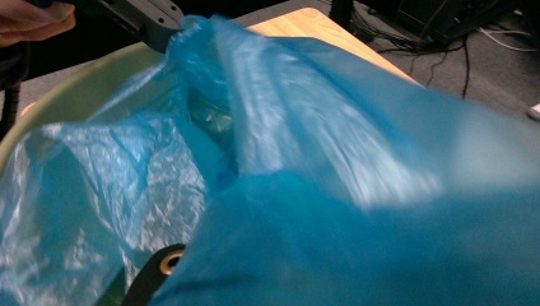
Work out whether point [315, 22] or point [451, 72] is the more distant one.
point [451, 72]
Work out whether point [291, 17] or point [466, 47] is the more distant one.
point [466, 47]
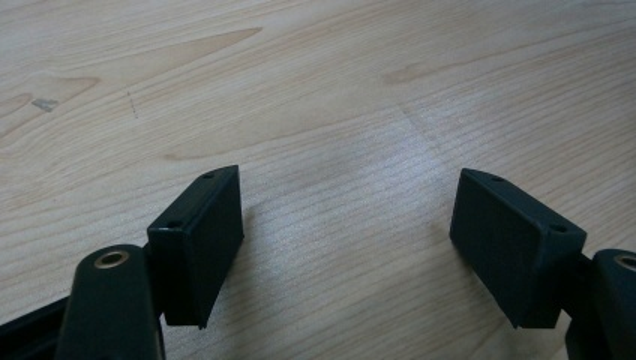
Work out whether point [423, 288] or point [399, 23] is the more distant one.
point [399, 23]
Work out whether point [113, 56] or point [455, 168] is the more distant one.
point [113, 56]
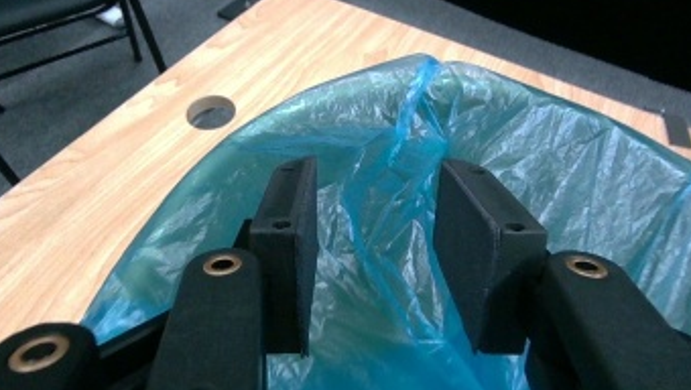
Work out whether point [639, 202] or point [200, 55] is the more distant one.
point [200, 55]
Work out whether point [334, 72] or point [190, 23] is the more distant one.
point [190, 23]
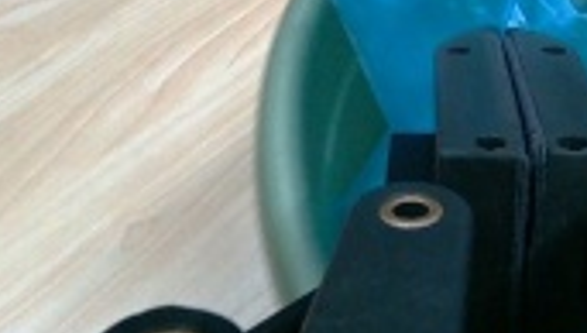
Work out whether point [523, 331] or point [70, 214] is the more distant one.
point [70, 214]
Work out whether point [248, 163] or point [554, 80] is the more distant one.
point [248, 163]
